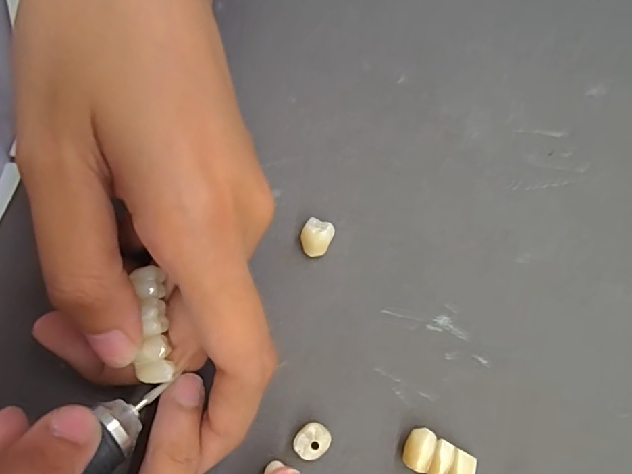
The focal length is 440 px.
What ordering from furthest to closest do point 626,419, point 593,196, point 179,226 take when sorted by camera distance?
1. point 593,196
2. point 626,419
3. point 179,226

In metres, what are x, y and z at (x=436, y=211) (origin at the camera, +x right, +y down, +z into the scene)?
(0.043, -0.009, 0.156)

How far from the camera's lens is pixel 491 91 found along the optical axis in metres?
0.168

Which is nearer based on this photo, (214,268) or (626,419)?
(214,268)

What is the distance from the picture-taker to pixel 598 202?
153 mm

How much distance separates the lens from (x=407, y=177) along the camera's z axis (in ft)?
0.525

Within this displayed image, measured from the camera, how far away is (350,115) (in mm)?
170

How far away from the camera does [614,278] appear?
0.478 ft

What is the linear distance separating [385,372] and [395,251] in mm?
41

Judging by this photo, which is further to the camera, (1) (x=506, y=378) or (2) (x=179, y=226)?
(1) (x=506, y=378)

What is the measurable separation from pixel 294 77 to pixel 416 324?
10.7cm

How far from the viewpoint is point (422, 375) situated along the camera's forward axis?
0.447ft

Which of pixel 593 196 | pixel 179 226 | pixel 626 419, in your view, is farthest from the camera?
pixel 593 196

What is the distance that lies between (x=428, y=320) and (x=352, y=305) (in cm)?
2.5

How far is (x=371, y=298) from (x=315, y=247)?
0.083 ft

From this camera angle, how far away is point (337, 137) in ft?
0.548

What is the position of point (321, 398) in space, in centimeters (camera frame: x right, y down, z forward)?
(0.2, 5.1, 13.7)

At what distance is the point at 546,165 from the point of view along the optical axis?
0.523ft

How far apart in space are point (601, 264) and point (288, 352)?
109 mm

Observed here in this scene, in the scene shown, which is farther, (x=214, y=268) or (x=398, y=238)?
(x=398, y=238)

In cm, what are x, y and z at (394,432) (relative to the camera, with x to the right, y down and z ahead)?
(2.4, 6.0, 13.4)

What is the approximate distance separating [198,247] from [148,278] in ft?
0.120

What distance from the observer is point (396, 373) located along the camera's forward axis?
137mm
